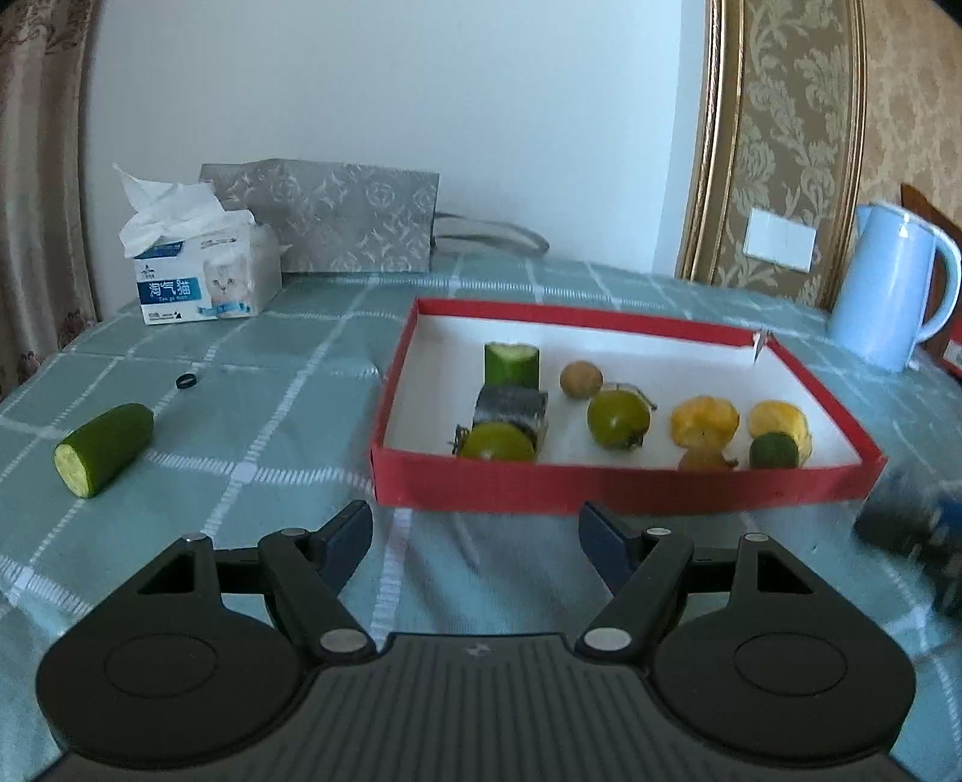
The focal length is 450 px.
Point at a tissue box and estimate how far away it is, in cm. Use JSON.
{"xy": [202, 283], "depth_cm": 34.8}
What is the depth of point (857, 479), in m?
0.206
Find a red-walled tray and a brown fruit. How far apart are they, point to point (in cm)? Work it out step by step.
Red-walled tray: at (602, 482), depth ≈ 19.1 cm
Brown fruit: at (581, 379), depth ≈ 27.7 cm
Gap in the image plane ≈ 5.0 cm
Depth gap = 27.7 - 19.1 = 8.6 cm
Distance = √(gap in the image plane² + depth gap²) = √(5.0² + 8.6²) = 9.9 cm
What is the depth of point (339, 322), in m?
0.380
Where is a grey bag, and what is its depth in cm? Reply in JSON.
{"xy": [343, 217], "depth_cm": 46.7}
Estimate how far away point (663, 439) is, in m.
0.265
